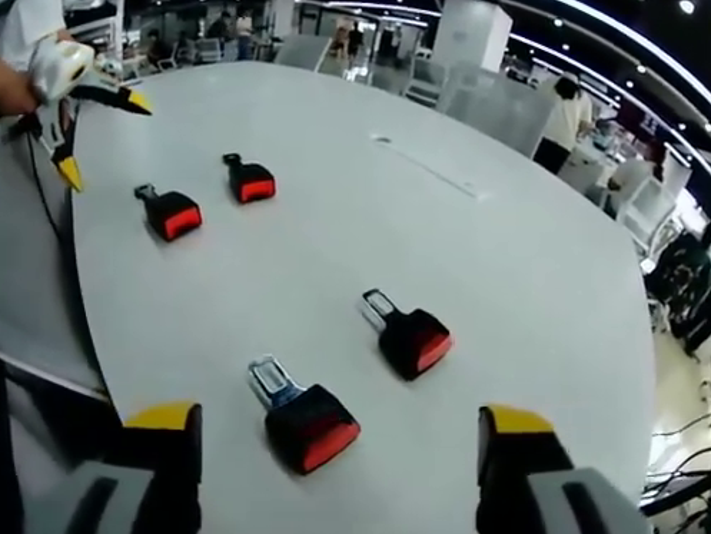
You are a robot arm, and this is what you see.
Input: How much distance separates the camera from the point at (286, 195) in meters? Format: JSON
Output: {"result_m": 0.393}
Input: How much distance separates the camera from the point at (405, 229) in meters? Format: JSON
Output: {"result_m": 0.388}
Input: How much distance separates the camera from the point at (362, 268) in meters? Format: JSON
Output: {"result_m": 0.319}
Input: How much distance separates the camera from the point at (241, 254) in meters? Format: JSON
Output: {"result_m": 0.297}
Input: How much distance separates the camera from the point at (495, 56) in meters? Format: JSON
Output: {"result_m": 3.498}
